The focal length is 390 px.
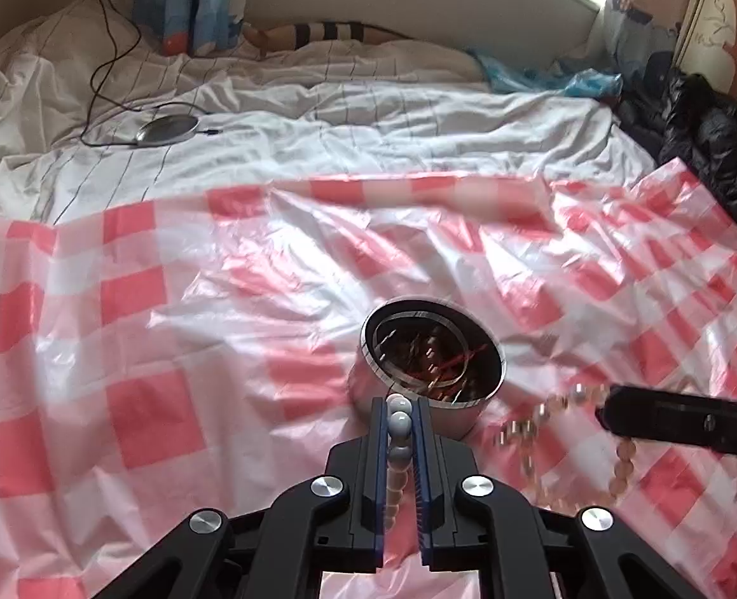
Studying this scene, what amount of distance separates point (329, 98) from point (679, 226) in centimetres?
71.6

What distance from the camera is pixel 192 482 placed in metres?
0.197

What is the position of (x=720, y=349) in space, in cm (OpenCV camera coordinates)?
(43.7, 5.9, 33.8)

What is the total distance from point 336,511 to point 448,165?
0.532 meters

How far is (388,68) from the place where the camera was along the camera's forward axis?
0.771m

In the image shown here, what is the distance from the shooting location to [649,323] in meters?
0.349

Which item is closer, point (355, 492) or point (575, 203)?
point (355, 492)

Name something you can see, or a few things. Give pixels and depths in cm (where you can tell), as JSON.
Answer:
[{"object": "red-and-white checked plastic sheet", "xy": [142, 354], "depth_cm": 22.5}, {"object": "dark jacket", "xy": [708, 145], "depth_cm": 63.1}, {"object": "round metal tin", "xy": [433, 363], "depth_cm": 26.4}, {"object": "white bead bracelet", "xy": [400, 421]}, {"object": "peach bead bracelet", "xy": [556, 442]}]

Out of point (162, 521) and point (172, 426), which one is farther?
point (172, 426)

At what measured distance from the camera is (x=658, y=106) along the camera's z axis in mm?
900

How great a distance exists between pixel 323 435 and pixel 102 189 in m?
0.395

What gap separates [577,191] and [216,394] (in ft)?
2.024

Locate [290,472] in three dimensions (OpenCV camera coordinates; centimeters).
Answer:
(-4.7, 10.1, 21.1)

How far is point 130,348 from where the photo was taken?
0.225 m

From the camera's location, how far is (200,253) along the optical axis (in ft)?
1.022

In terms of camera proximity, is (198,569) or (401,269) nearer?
(198,569)

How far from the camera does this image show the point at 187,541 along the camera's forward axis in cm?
6.0

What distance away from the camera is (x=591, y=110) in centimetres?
82.9
